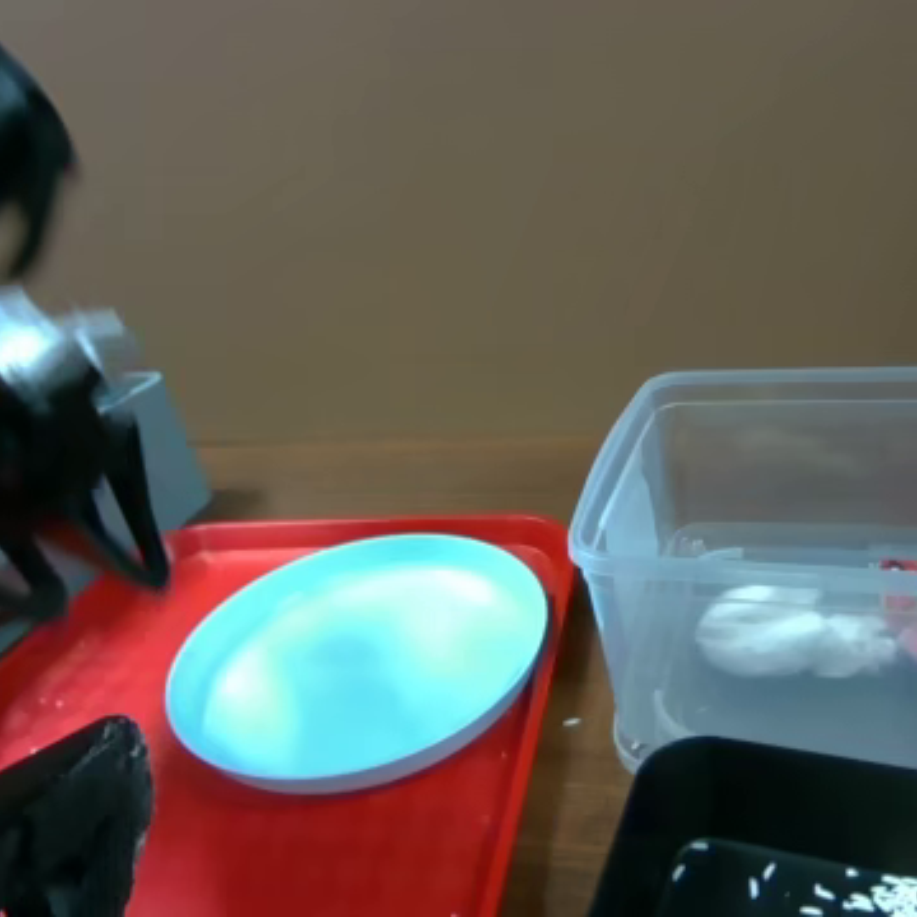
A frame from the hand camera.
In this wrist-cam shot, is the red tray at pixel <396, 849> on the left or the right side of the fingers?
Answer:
left
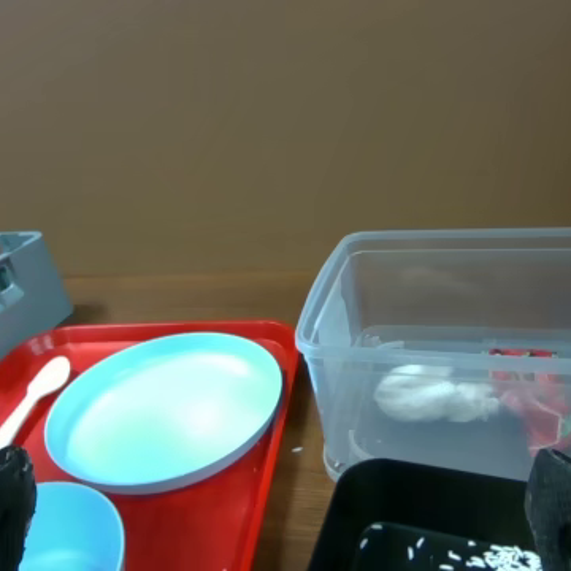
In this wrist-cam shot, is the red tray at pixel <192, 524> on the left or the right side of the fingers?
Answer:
left
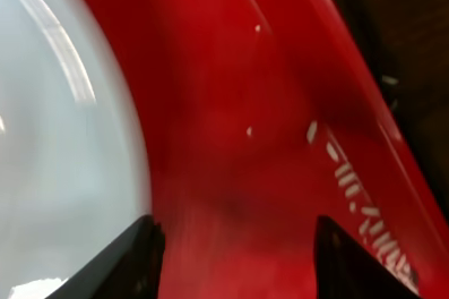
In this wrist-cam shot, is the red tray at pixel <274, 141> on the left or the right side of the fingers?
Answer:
right
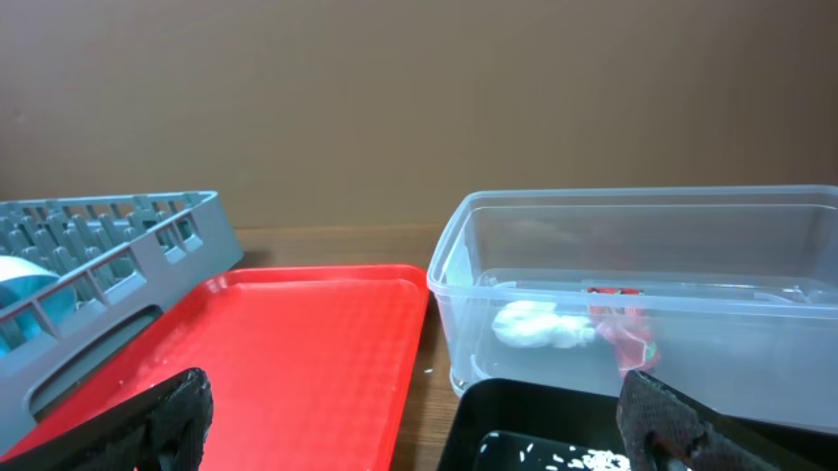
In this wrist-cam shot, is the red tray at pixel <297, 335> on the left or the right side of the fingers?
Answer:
left
